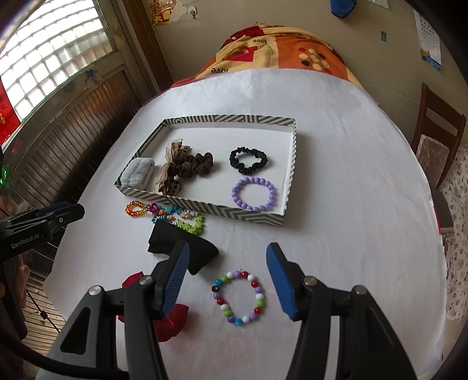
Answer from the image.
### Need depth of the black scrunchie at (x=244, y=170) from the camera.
Roughly 301 millimeters.

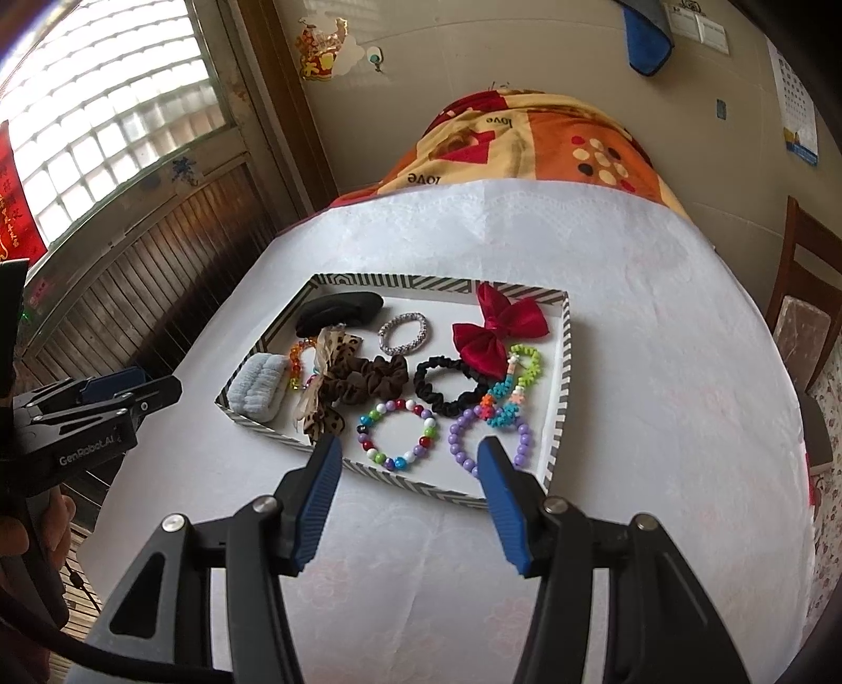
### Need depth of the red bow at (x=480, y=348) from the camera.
Roughly 299 millimeters.

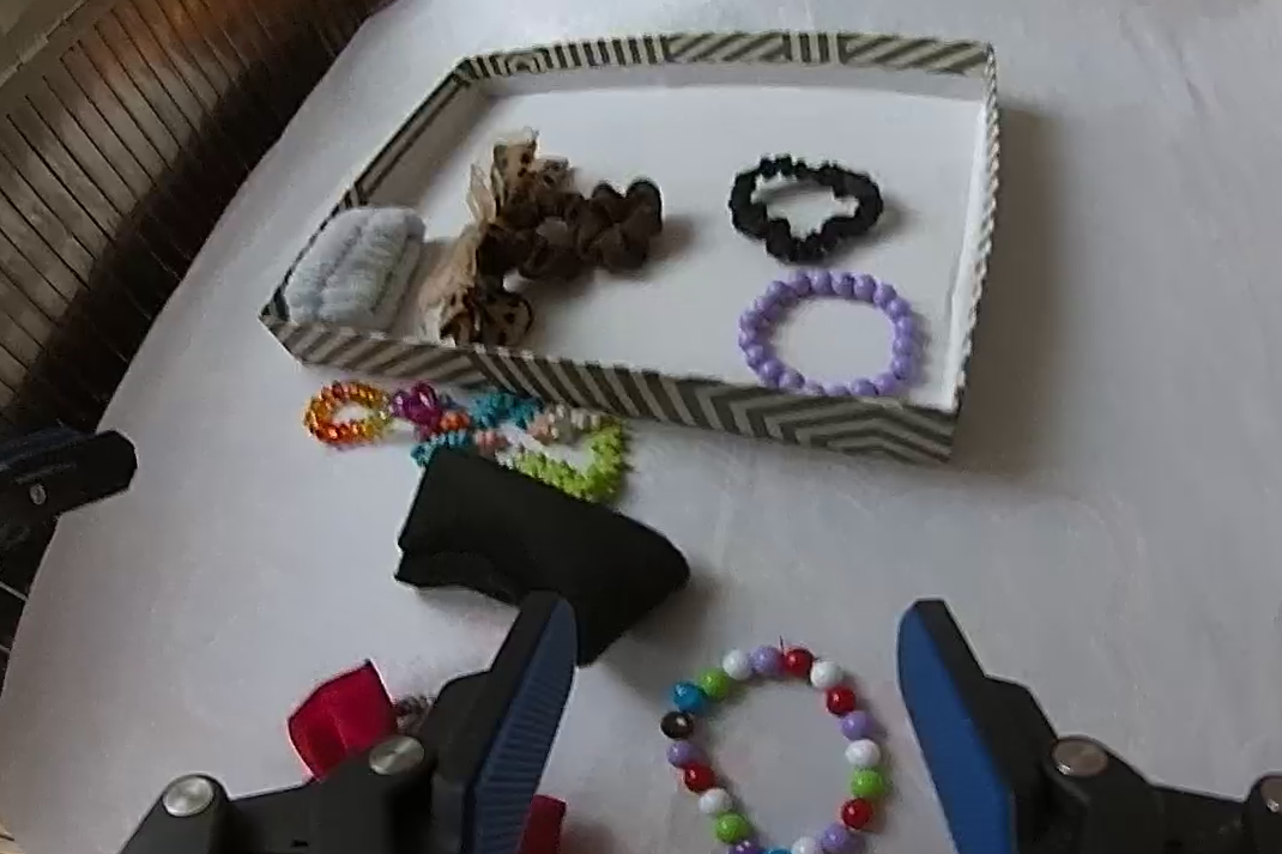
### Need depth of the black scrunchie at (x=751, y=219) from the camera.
Roughly 308 millimeters.

